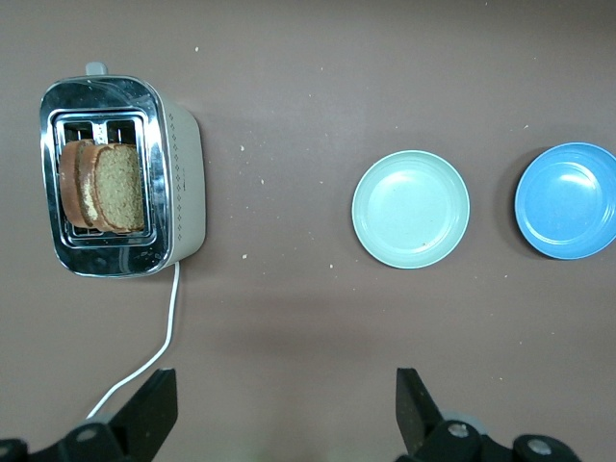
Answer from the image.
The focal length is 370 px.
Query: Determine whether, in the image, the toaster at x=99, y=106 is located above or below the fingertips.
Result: In the image, the toaster at x=99, y=106 is above the fingertips.
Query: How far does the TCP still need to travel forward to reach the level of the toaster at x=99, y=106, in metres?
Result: The fingertips would come level with the toaster at x=99, y=106 after a forward move of 0.300 metres.
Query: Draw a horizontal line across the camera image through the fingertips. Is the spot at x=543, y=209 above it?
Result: Yes.
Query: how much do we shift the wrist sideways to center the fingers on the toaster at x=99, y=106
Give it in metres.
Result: Lining my fingers up with the toaster at x=99, y=106 takes a sideways move of 0.245 metres left.
